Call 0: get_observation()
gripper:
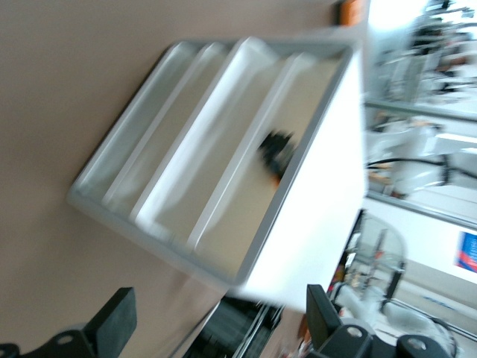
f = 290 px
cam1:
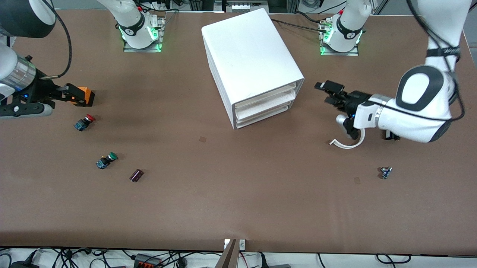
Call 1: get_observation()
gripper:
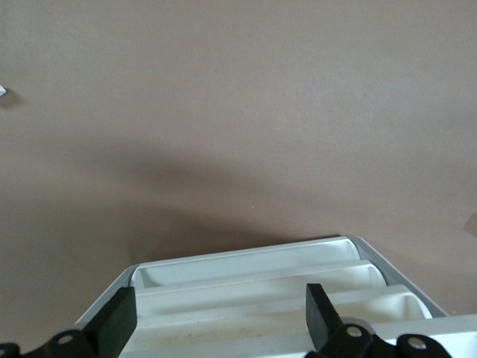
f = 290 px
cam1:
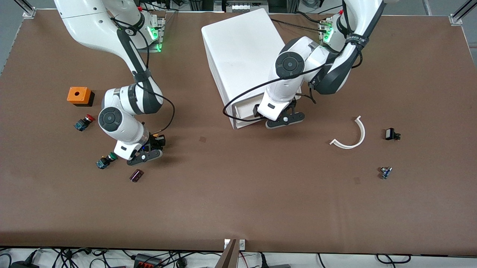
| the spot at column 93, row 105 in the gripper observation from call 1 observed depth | 13 inches |
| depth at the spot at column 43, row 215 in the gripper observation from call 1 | 14 inches |
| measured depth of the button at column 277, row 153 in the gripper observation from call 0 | 13 inches |
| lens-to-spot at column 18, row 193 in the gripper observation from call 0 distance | 13 inches |
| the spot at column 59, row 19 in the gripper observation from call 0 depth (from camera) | 13 inches |
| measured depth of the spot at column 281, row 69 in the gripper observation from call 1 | 12 inches |
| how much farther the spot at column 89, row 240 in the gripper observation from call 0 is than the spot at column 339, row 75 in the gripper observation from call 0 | 5 inches |
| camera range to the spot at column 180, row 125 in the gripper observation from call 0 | 14 inches |
